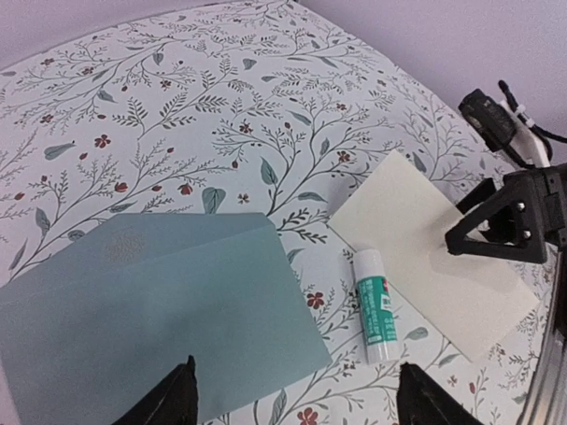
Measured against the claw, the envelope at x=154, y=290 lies left.
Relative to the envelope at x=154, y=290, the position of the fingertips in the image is lower.
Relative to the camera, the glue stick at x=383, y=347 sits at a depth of 8 inches.
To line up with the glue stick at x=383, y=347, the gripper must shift right.
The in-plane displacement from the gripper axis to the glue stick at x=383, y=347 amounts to 2 inches to the right and 3 inches down.
